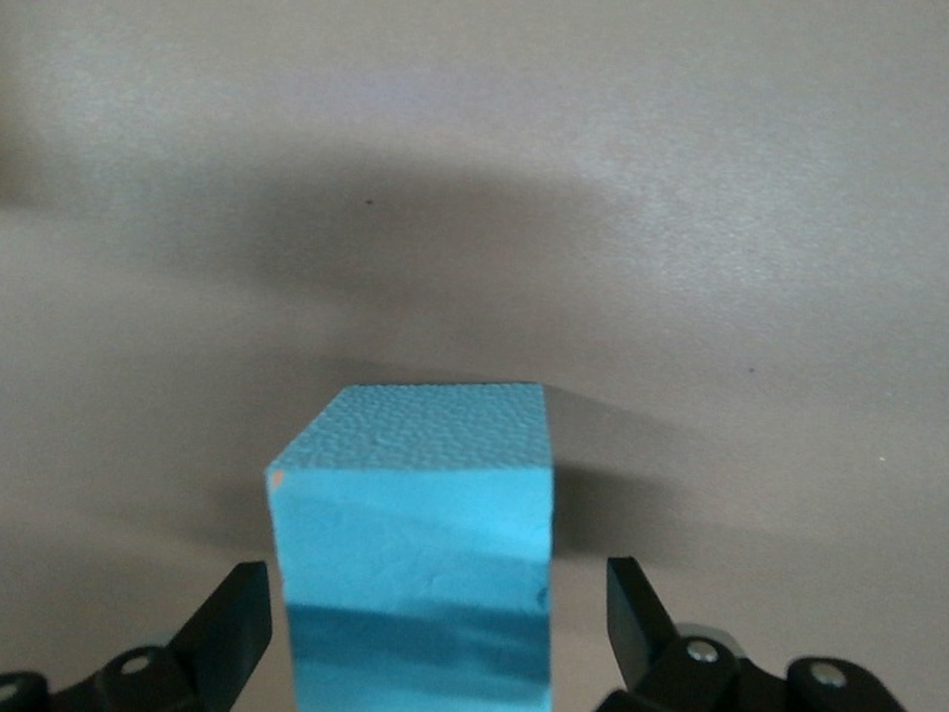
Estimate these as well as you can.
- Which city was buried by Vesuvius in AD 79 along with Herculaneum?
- Pompeii
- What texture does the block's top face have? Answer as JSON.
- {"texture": "bumpy, pebbled"}
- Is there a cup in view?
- No, there isn't.
- wrist cam says up or down from the gripper axis for the light blue block at (x=417, y=542)?
- up
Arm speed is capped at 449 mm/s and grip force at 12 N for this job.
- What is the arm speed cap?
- 449 mm/s
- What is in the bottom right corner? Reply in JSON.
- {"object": "black gripper finger"}
